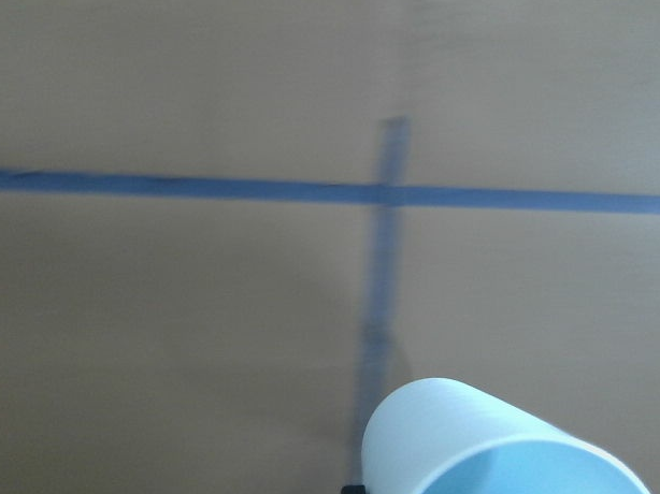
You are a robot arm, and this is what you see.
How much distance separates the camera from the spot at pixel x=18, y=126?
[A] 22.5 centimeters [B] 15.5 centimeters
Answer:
A
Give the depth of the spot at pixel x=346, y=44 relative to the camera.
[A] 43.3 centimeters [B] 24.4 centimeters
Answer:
B
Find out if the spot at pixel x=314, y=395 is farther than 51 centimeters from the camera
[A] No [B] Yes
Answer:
A
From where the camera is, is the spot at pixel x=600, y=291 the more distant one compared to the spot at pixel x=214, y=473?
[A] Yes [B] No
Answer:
A
